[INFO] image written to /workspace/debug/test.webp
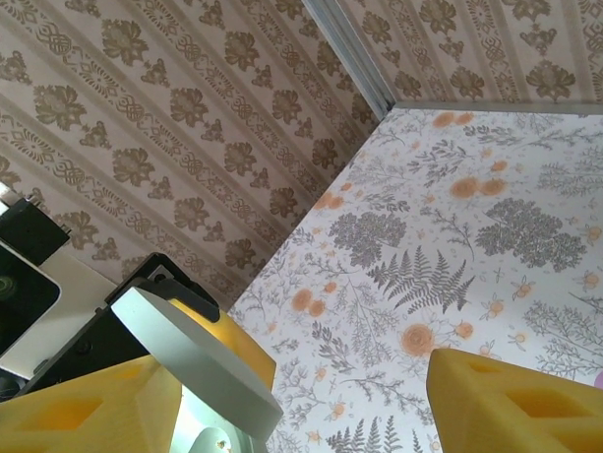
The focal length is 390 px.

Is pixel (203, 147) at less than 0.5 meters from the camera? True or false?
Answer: False
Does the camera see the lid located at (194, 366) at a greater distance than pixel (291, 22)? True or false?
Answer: False
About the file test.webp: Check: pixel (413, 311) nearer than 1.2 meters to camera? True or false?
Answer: True
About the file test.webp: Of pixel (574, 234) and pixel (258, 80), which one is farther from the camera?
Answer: The farther one is pixel (258, 80).
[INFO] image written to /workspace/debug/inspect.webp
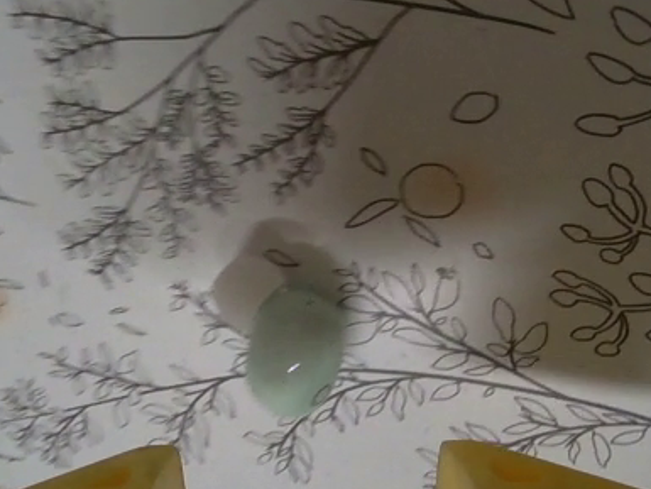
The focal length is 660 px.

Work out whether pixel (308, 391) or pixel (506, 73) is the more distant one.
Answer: I think pixel (308, 391).
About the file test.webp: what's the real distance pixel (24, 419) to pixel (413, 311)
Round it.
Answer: Approximately 0.48 meters.
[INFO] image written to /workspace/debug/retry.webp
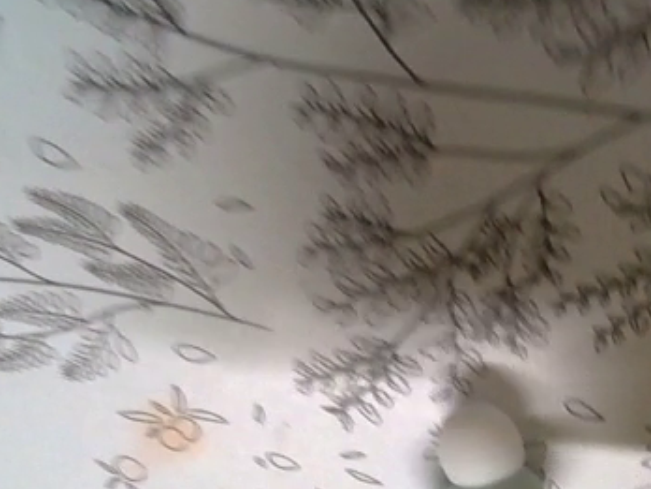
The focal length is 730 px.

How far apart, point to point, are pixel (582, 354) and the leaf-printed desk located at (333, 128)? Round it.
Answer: Looks like 0.05 meters.
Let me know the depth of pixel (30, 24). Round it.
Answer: Maybe 0.11 meters.
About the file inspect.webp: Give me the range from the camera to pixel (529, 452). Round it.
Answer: It's 0.11 meters away.
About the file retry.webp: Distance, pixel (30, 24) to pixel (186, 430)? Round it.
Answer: Somewhere around 0.07 meters.
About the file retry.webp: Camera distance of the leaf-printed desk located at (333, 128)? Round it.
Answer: The depth is 0.10 meters.
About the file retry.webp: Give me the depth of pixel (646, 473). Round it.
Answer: Somewhere near 0.10 meters.
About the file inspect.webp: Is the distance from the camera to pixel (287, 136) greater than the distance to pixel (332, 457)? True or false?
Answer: False
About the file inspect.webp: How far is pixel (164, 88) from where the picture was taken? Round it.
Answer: The depth is 0.10 meters.
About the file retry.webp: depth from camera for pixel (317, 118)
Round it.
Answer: It's roughly 0.10 meters from the lens.
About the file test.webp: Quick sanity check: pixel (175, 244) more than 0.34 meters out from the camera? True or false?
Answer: True
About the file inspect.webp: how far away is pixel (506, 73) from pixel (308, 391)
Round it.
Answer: Estimated: 0.06 meters.
